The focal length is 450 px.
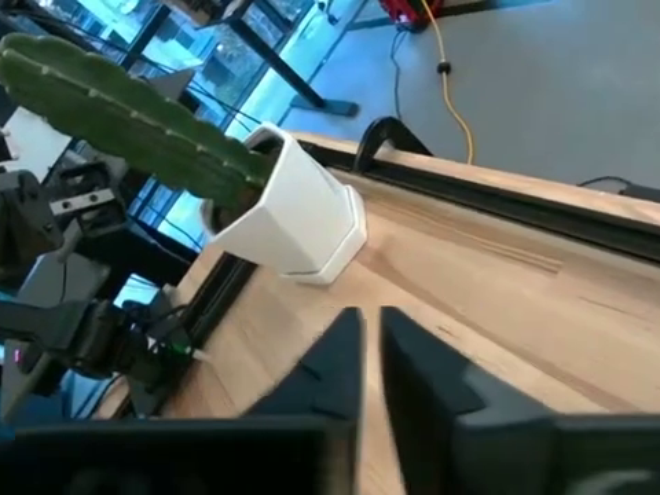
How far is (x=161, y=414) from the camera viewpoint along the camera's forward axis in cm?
60.1

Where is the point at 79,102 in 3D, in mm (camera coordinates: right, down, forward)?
(-192, -111, 340)

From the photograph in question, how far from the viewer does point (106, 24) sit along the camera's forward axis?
2.911 meters

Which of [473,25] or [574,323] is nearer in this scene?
[574,323]

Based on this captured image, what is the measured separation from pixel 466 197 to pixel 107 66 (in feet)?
1.069

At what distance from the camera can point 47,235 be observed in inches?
11.80

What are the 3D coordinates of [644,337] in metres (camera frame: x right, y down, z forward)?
(0.194, 0.056, 0.273)

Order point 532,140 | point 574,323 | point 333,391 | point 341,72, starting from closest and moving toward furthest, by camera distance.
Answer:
point 333,391
point 574,323
point 532,140
point 341,72

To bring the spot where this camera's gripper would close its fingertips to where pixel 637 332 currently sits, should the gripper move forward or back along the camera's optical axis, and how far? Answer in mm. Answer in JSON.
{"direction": "forward", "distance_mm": 167}

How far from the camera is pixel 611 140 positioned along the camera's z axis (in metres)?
1.323

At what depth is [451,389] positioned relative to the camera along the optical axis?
0.065 meters

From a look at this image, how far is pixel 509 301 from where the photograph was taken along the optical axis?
0.345 m

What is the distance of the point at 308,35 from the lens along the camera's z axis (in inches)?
140.34

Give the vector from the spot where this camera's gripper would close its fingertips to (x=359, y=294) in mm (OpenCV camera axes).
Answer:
(20, 30, 352)

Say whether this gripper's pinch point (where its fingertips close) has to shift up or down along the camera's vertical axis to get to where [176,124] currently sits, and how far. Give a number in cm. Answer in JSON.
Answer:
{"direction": "up", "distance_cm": 12.5}

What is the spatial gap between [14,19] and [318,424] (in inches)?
37.80

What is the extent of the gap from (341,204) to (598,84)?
1.389 meters

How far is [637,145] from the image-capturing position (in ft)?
4.132

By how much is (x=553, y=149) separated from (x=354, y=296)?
1.264 meters

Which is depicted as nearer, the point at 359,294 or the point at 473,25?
the point at 359,294

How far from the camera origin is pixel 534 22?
183.2cm

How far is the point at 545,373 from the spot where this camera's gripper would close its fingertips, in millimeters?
244

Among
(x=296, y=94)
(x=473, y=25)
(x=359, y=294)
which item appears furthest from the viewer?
(x=296, y=94)

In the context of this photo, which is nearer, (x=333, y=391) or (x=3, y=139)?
(x=333, y=391)

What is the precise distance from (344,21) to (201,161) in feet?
10.801

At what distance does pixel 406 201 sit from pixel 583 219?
0.617 feet

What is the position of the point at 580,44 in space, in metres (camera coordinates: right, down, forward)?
(0.904, -0.731, 1.594)
